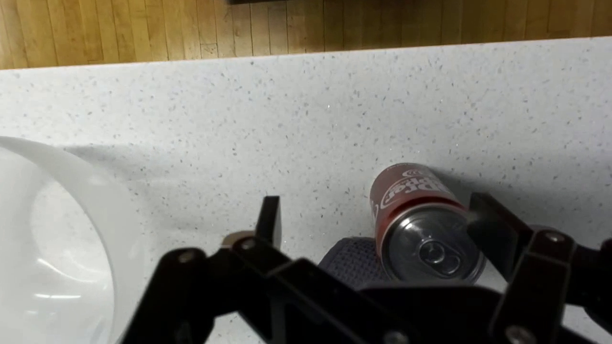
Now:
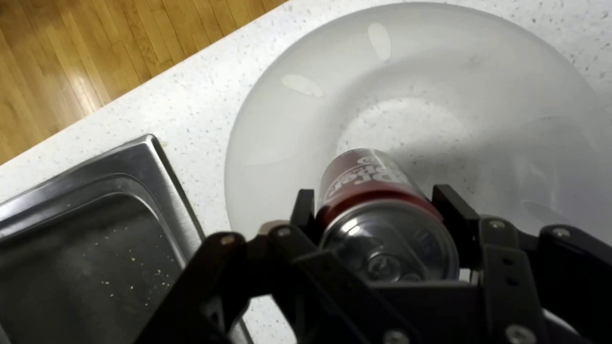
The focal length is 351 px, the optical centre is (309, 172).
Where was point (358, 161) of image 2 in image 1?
moved
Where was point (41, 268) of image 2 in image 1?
out of view
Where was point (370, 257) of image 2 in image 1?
moved
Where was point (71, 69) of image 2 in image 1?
out of view
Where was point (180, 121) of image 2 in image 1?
out of view
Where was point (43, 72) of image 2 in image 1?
out of view
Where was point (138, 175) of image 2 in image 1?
out of view
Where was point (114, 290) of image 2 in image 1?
out of view
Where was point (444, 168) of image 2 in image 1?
hidden
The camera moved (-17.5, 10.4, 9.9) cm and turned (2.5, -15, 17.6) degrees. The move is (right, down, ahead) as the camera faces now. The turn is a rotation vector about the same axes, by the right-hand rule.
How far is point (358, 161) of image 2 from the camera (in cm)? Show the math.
Match in image 1: it moved, so can't triangulate
Depth ≈ 17.9 cm
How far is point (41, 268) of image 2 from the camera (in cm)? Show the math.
Match in image 1: out of view, so can't triangulate
Depth ≈ 44.9 cm
